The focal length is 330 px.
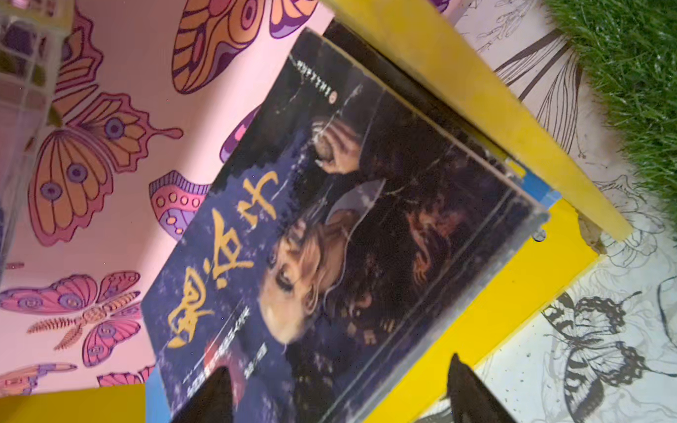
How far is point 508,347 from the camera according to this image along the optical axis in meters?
0.271

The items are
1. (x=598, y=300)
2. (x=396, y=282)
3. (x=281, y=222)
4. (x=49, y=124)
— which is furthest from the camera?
(x=49, y=124)

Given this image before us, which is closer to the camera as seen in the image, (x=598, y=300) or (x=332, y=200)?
(x=332, y=200)

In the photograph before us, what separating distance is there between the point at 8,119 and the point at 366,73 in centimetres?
18.0

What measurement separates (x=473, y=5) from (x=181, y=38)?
1.019 ft

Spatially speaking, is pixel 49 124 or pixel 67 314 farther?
pixel 67 314

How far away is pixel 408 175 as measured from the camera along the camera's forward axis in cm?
12.4

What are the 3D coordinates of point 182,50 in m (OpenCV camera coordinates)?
(-0.157, -0.152, 0.329)

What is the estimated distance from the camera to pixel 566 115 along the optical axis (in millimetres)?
267

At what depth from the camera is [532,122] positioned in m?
0.102

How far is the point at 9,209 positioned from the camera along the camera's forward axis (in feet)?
0.706

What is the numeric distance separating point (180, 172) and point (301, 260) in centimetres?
33.0

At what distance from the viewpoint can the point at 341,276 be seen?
13.7cm

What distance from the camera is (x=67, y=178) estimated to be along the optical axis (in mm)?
374

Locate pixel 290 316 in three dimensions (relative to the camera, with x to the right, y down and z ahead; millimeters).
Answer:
(-22, 44, 153)

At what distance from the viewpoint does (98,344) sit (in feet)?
1.902

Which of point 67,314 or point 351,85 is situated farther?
point 67,314

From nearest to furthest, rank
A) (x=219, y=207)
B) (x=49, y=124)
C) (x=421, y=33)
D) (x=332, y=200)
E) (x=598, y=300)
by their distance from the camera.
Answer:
(x=421, y=33), (x=332, y=200), (x=219, y=207), (x=598, y=300), (x=49, y=124)

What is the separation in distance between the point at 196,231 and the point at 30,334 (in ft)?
1.652

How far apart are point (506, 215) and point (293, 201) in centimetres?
9.6

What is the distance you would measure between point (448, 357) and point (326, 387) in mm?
197

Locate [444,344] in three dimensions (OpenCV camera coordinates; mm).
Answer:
(93, 109, 300)

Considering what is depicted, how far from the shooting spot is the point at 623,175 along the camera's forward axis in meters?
0.233
